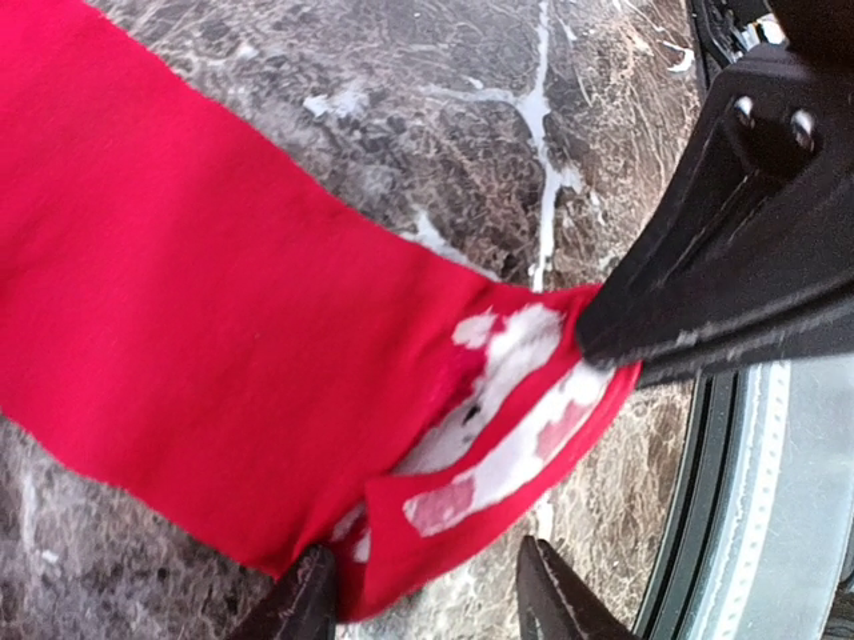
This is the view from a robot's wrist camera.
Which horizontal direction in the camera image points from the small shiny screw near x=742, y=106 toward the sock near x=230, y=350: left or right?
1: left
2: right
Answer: 1: left
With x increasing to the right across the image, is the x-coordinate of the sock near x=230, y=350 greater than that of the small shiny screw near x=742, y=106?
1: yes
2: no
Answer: 2: no
